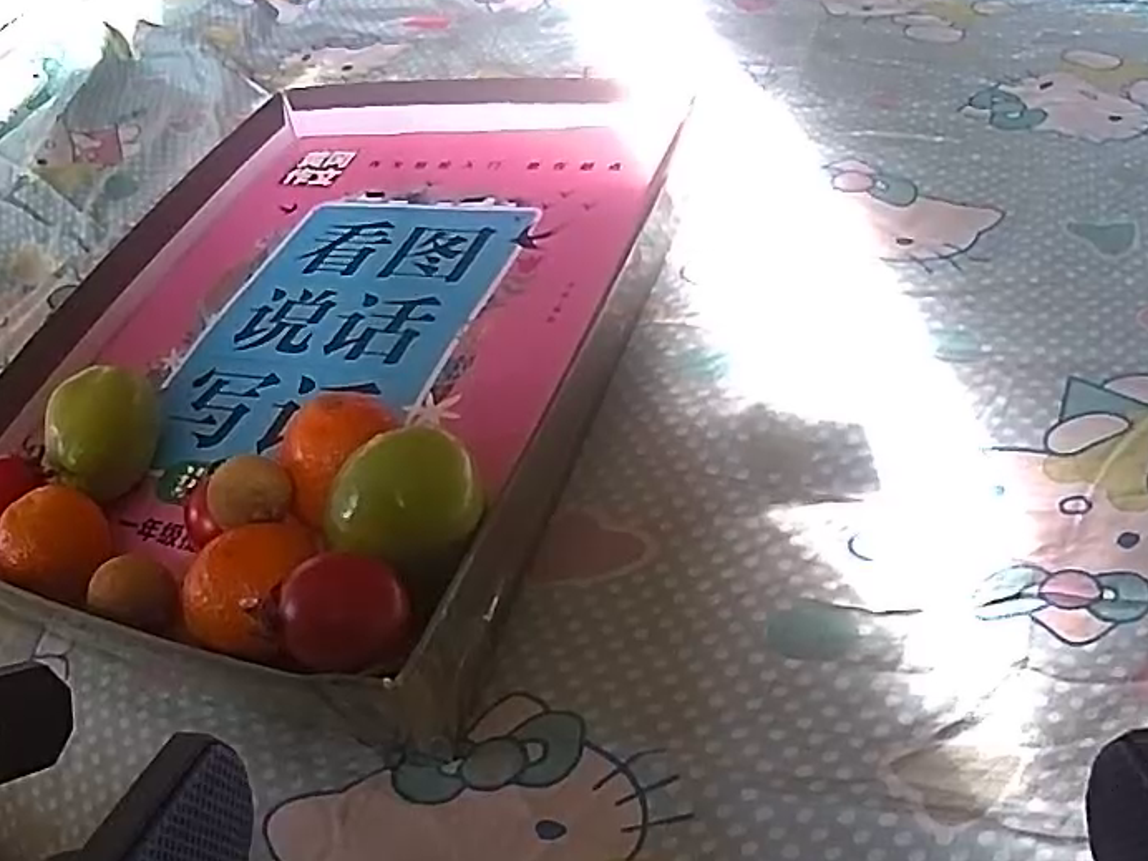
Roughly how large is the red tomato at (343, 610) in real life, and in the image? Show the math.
Actual size ≈ 2.8 cm
Opposite edges: (343, 553), (343, 671)
Size in the image = 671 − 553 = 118 px
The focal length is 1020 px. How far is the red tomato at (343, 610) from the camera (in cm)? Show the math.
Depth = focal length × actual size ÷ size in the image = 1020 × 2.8 ÷ 118 = 24.2 cm
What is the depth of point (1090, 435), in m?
0.304
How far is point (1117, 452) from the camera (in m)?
0.297
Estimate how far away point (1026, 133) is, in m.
0.446
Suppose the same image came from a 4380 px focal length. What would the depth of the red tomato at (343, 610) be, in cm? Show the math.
Depth = focal length × actual size ÷ size in the image = 4380 × 2.8 ÷ 118 = 103.9 cm
